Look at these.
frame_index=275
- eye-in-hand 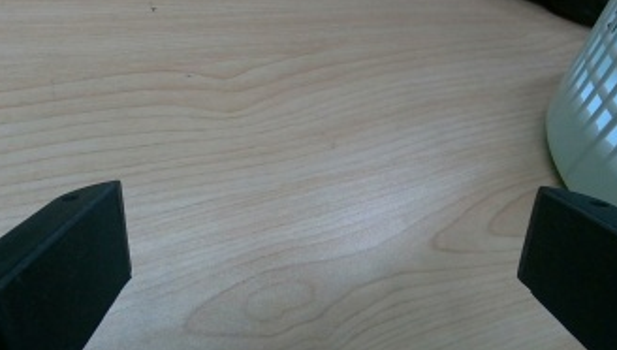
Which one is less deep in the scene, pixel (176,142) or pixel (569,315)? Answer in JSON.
{"estimate": "pixel (569,315)"}

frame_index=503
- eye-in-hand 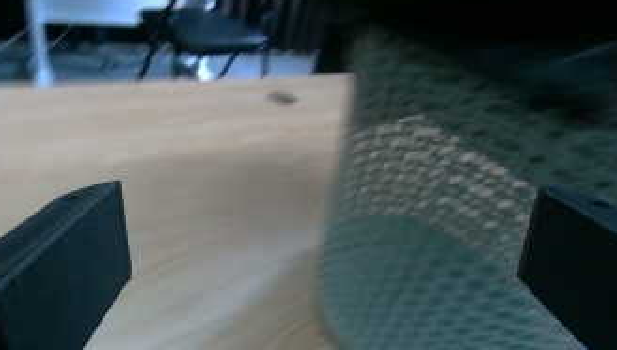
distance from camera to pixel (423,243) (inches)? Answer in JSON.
{"estimate_in": 8.8}

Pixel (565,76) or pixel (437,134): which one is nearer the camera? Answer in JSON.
{"estimate": "pixel (565,76)"}

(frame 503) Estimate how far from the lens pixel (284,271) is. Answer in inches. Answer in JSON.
{"estimate_in": 14.5}

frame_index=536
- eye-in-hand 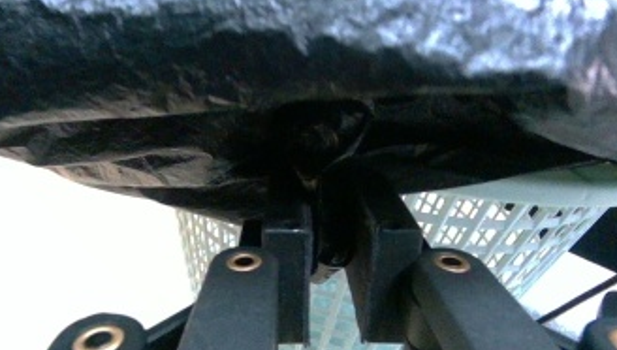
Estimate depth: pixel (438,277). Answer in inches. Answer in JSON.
{"estimate_in": 2.9}

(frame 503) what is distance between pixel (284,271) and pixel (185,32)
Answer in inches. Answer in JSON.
{"estimate_in": 46.6}

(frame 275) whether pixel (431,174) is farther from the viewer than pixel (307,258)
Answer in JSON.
{"estimate": true}

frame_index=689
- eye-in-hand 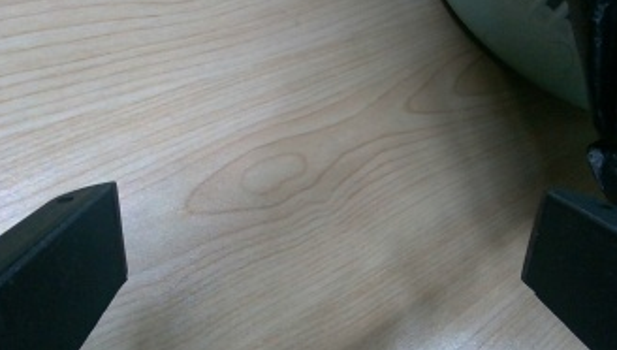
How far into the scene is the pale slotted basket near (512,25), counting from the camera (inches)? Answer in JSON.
{"estimate_in": 7.2}

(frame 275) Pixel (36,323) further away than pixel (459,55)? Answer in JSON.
{"estimate": false}

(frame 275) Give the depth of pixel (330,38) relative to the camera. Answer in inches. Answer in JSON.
{"estimate_in": 9.8}

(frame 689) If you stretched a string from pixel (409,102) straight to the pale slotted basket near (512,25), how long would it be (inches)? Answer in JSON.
{"estimate_in": 2.4}

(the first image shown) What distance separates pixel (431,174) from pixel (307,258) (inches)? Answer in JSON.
{"estimate_in": 3.0}

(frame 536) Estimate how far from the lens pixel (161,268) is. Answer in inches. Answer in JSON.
{"estimate_in": 15.6}

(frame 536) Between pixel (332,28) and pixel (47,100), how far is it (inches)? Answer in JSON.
{"estimate_in": 2.1}

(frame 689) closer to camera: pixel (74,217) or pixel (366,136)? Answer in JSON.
{"estimate": "pixel (74,217)"}

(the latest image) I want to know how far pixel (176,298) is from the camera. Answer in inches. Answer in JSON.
{"estimate_in": 4.4}

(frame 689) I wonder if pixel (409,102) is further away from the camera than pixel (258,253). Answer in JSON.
{"estimate": true}

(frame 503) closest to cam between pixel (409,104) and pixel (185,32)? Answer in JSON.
{"estimate": "pixel (409,104)"}

